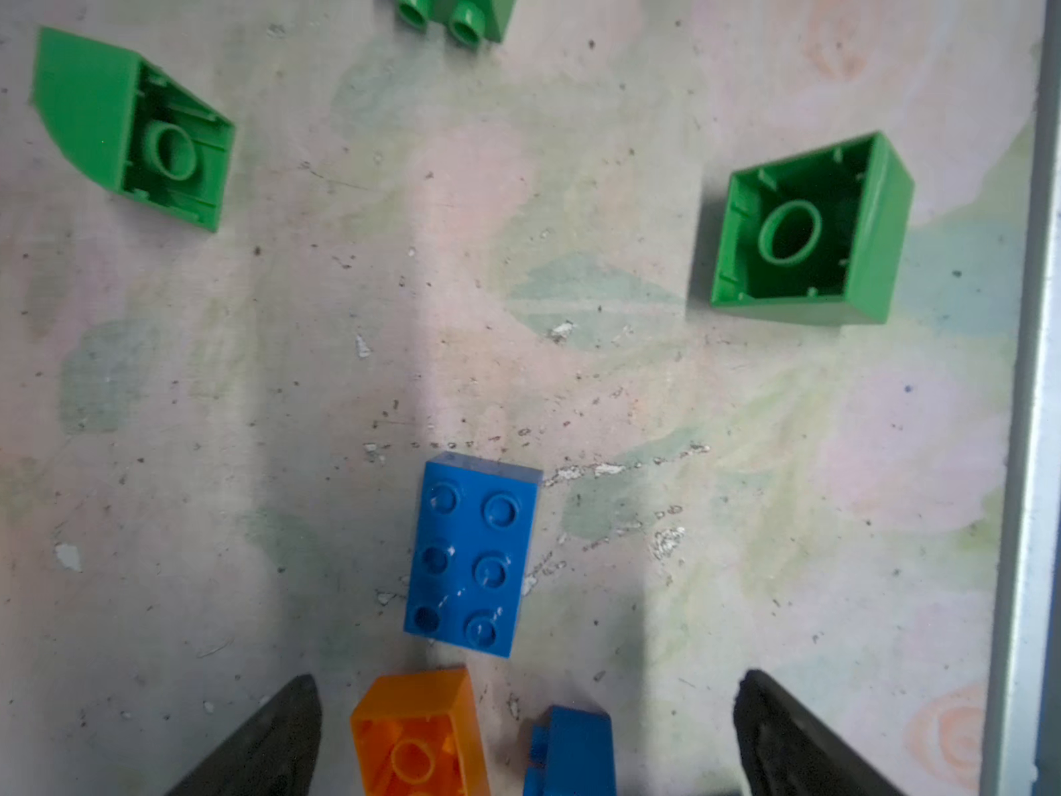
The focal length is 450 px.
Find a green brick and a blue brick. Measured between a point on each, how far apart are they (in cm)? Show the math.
Green brick: pixel (818, 208), depth ≈ 10.5 cm
Blue brick: pixel (478, 501), depth ≈ 12.1 cm
Offset across the image ≈ 10.6 cm
Depth offset = 12.1 − 10.5 = 1.6 cm
Straight-line distance = √(offset across the image² + depth offset²) = √(10.6² + 1.6²) = 10.7 cm
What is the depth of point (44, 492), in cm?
15.8
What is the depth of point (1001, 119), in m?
0.114
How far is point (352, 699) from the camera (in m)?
0.152
